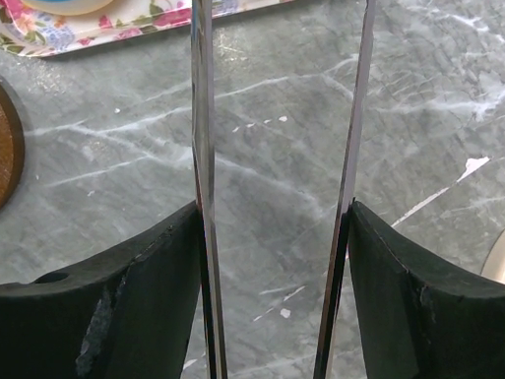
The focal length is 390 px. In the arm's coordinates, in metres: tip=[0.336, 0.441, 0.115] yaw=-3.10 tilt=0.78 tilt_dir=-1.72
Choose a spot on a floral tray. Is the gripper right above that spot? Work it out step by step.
Floral tray: at (155, 4)
Spot straight below the gripper: (256, 173)
Gap right in the image ≈ -0.055 m
Gap up in the image ≈ 0.096 m
Image right, in the arm's axes = (cos(yaw), sin(yaw)) = (cos(-3.10), sin(-3.10)) = (-0.999, -0.042)
Image up, in the arm's axes = (-sin(yaw), cos(yaw)) = (0.042, -0.999)
Move = gap right * image right + gap up * image up = -0.055 * (-0.999, -0.042) + 0.096 * (0.042, -0.999) = (0.059, -0.094) m
Goal = tip + move = (0.336, 0.441) + (0.059, -0.094) = (0.395, 0.347) m
Distance to move = sqrt(0.059^2 + (-0.094)^2) = 0.111 m
Lined up (within 0.02 m)? 0.111 >= 0.02, so no
